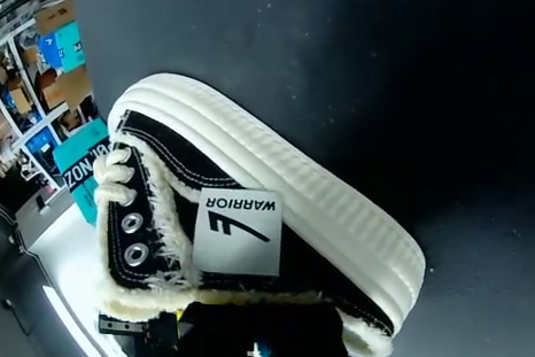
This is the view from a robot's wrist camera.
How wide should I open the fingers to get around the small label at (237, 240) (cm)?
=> 3.5 centimetres
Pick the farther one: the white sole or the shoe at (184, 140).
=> the shoe
